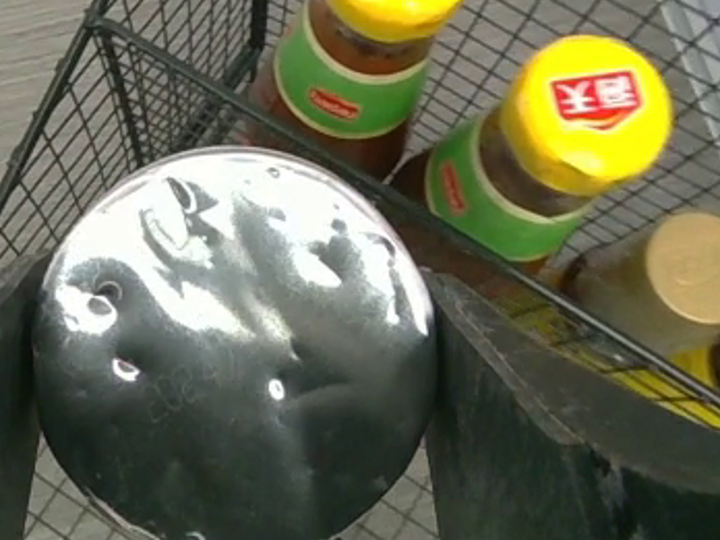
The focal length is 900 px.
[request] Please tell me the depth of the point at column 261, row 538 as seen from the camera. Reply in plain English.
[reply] It's 12.1 centimetres away.
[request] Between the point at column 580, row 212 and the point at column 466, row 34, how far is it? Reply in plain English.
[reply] Just about 22.9 centimetres.
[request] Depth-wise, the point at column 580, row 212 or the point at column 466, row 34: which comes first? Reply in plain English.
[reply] The point at column 580, row 212 is nearer.
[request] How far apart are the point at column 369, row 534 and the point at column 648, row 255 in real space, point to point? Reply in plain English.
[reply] Looks like 20.1 centimetres.
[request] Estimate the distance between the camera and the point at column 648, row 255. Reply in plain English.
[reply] Roughly 22.7 centimetres.
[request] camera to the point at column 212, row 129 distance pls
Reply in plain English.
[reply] 39.0 centimetres from the camera.
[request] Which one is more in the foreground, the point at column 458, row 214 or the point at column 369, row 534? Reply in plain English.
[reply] That's the point at column 458, row 214.
